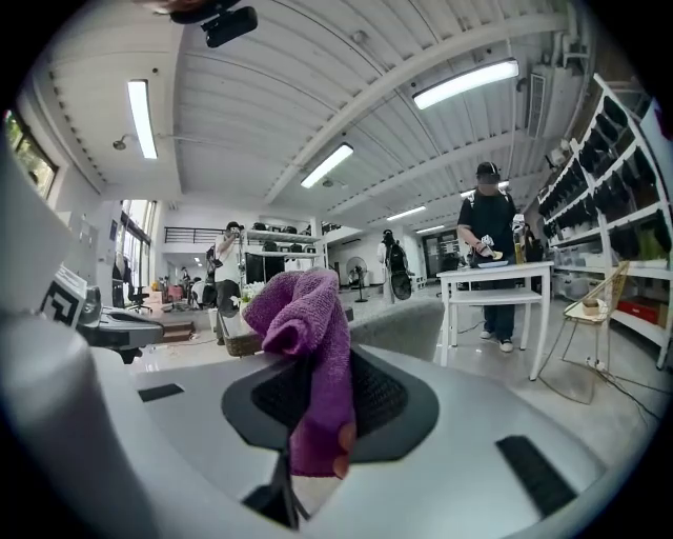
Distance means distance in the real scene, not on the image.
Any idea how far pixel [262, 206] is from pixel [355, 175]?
My estimate is 2.37 m.

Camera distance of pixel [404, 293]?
2.52 m or so.

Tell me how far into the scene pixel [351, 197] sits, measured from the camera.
It's 4.10 m away.

